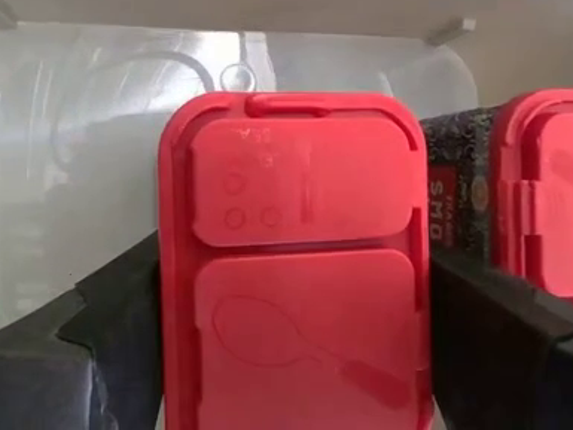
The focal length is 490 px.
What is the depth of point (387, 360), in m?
0.081
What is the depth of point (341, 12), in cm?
14.9
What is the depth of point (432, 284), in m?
0.089
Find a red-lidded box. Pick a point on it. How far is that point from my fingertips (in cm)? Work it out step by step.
Where the fingertips would meet: at (287, 246), depth ≈ 10.9 cm
Red-lidded box: at (295, 308), depth ≈ 7.9 cm
Forward = object depth − fingertip depth = 7.9 − 10.9 = -3.0 cm
Right of the fingertips ≈ -0.2 cm
Down from the fingertips ≈ 0.5 cm
Distance = √(forward² + right² + down²) = √((-3.0)² + (-0.2)² + 0.5²) = 3.0 cm
